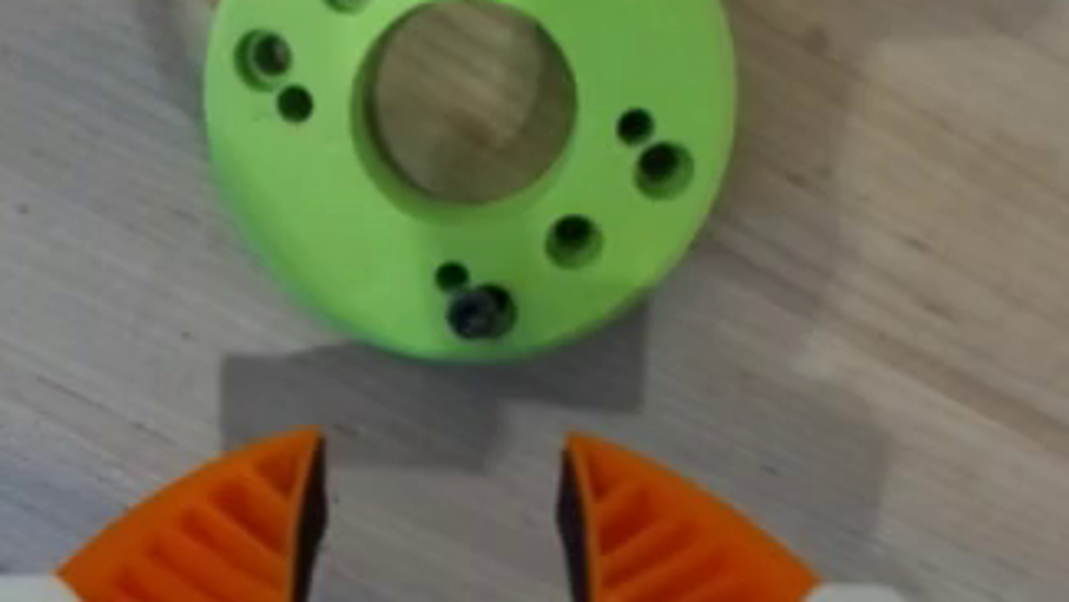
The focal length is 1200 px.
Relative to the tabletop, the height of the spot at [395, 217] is 2.0 cm.
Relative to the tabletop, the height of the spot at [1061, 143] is 0.0 cm.
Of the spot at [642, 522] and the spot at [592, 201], the spot at [592, 201] is lower.
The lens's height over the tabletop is 22.4 cm.
